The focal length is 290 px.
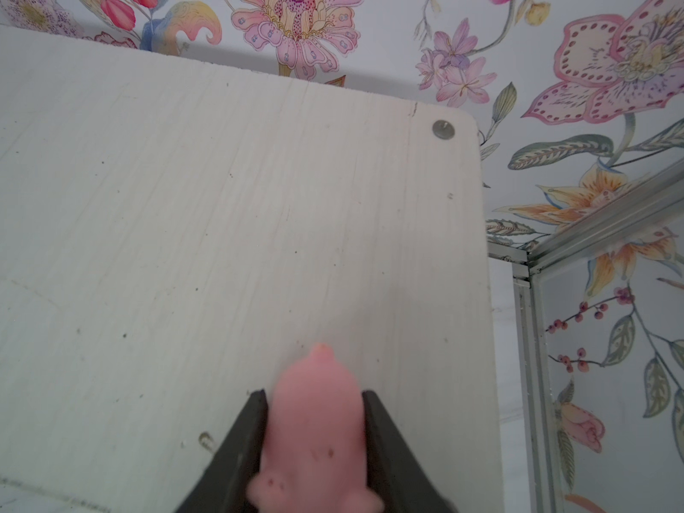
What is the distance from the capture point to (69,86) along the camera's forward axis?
144 millimetres

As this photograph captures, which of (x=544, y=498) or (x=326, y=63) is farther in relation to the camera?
(x=544, y=498)

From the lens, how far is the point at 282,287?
117mm

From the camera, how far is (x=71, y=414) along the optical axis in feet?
0.294

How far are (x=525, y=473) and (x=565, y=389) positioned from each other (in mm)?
148

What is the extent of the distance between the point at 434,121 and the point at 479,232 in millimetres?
67

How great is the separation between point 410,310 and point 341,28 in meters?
0.324

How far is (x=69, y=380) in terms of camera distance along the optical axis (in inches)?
3.67

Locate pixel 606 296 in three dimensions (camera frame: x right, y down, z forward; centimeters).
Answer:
(38.1, 5.3, 46.7)

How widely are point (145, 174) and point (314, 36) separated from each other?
0.289m

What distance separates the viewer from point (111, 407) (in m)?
0.092

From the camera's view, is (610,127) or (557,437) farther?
(557,437)

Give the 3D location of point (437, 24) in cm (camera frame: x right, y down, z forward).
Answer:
(9.7, -22.5, 29.8)

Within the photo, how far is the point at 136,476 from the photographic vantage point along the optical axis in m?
0.087

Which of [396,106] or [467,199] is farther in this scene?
[396,106]

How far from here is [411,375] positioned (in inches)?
4.38

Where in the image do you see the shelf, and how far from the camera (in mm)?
(134,222), 119 mm

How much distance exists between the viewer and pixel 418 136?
0.160 m
